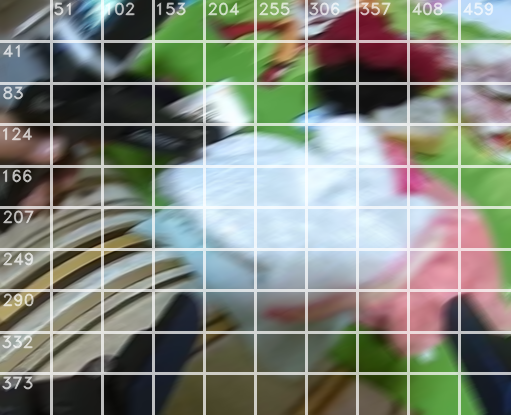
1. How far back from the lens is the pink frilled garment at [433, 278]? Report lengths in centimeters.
19.5
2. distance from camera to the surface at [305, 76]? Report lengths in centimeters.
35.2
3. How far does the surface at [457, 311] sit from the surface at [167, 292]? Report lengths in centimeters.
15.5
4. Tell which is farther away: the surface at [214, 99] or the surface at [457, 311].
surface at [214, 99]
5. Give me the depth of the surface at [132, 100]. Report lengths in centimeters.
20.5
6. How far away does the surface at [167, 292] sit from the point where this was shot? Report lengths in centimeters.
19.6
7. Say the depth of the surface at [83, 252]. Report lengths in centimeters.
20.3
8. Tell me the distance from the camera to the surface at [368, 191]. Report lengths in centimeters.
18.6
